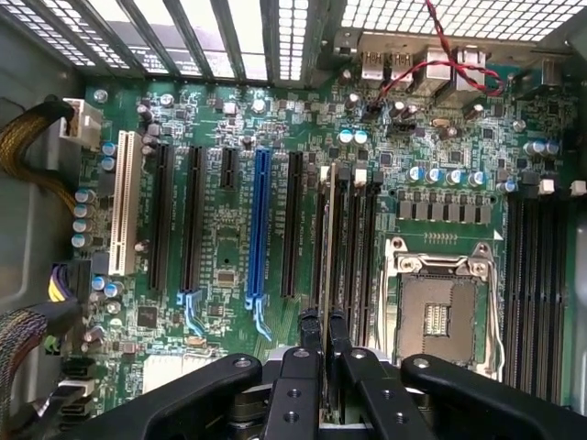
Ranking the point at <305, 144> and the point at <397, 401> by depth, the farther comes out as the point at <305, 144>.
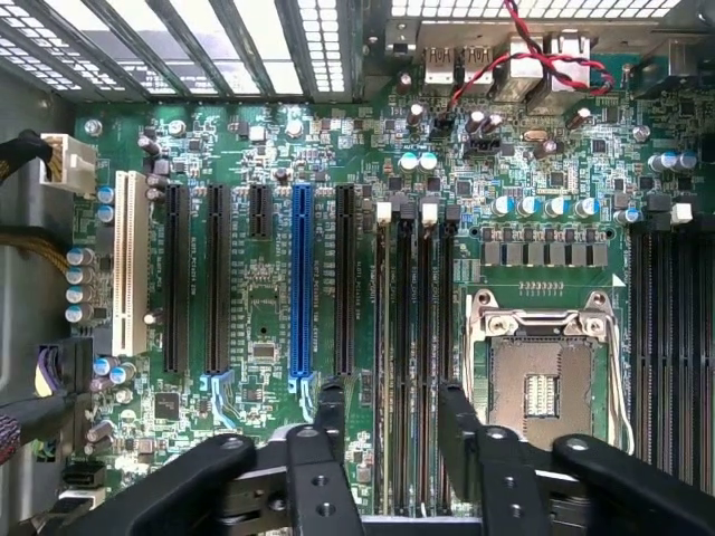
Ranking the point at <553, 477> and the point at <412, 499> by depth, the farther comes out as the point at <412, 499>.
